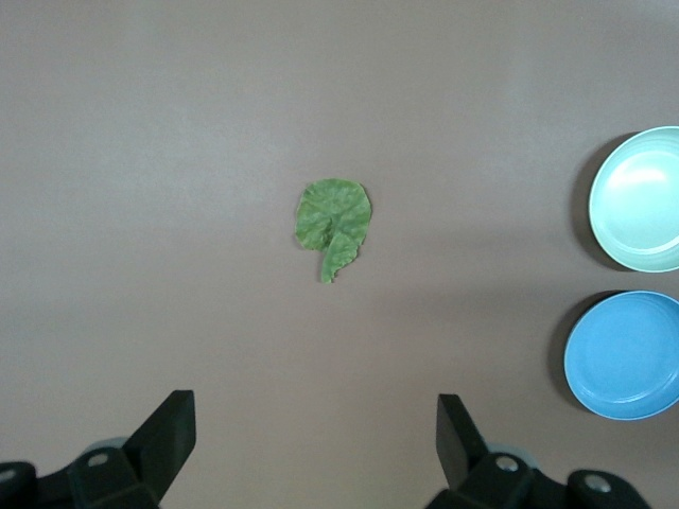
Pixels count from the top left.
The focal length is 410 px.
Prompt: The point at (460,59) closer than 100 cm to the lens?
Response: yes

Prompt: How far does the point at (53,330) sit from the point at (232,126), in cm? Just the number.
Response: 40.9

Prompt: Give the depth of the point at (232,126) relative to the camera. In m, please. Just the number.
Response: 0.570

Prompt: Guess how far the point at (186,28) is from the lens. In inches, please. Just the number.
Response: 21.7

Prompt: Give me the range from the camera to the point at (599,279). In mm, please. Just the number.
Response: 599

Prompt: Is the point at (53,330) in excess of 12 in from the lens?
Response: yes

